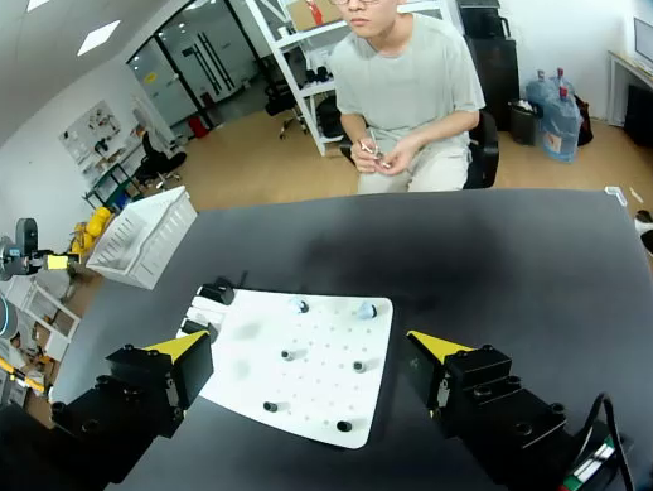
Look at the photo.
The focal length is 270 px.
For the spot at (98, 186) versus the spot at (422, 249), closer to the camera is the spot at (422, 249).
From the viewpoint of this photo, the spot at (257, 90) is 356.8 cm away.
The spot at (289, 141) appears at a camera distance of 253.6 cm.
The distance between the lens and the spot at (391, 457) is 17.4 cm.
